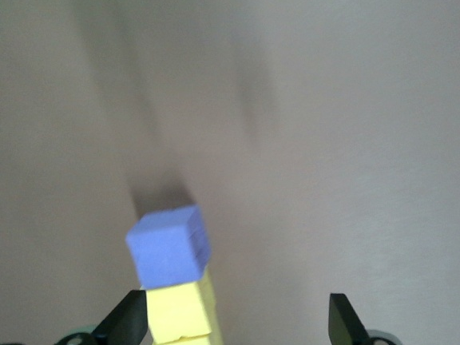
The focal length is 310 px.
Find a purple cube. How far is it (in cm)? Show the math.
Pixel: (167, 245)
Edge pixels: (132, 255), (208, 240)
Apparent span = √((208 - 132)² + (255 - 240)²) = 77 px
Real span ≈ 7.8 cm
Depth = focal length · real span / apparent span = 310 · 7.8 / 77 = 31.4 cm
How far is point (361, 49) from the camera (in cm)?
27.5
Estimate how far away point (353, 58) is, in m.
0.278
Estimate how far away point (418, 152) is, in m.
0.297
